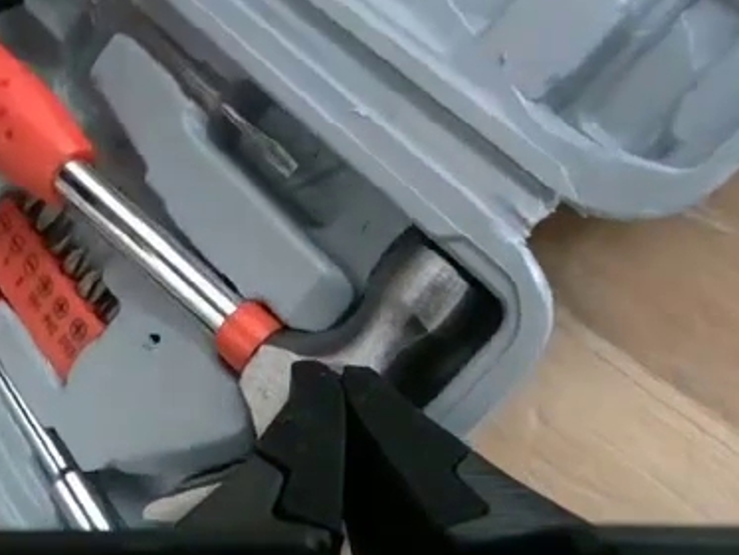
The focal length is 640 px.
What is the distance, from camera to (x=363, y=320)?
4.18 inches

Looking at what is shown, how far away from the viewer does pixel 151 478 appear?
12.6 centimetres

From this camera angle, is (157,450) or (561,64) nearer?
(561,64)

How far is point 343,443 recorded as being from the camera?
7.9 centimetres

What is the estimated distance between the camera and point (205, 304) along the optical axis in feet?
0.37

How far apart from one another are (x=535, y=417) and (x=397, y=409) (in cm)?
3.5

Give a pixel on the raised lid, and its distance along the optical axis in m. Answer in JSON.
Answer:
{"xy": [642, 52], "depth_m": 0.104}

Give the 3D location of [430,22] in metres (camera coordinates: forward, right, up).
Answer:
(0.107, 0.010, 0.041)

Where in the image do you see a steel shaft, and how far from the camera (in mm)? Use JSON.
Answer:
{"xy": [147, 248], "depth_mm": 116}

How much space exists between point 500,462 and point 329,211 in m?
0.05

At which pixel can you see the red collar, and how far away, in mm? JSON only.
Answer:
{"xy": [244, 337], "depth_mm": 109}

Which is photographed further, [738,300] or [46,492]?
[46,492]

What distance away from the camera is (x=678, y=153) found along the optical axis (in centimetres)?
9.9

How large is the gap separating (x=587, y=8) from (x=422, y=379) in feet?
0.20

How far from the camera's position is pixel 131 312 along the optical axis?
12.8cm

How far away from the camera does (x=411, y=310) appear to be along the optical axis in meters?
0.10

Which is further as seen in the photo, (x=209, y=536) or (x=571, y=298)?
(x=571, y=298)

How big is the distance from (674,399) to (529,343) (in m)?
0.03

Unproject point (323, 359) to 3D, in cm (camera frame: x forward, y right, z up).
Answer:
(10.6, -0.8, -1.4)

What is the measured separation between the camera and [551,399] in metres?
0.11
